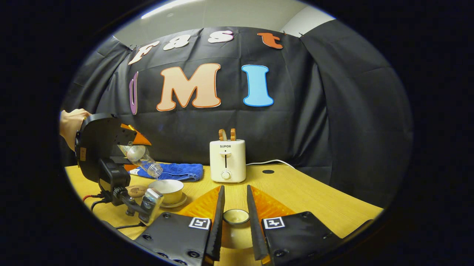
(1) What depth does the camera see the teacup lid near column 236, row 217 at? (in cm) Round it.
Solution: It's roughly 9 centimeters from the lens.
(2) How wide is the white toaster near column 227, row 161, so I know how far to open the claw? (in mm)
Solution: It's about 125 millimeters across.
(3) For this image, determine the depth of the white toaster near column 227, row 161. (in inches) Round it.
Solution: About 15 inches from the camera.
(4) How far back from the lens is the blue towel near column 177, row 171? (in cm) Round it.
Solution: Close to 41 centimeters.
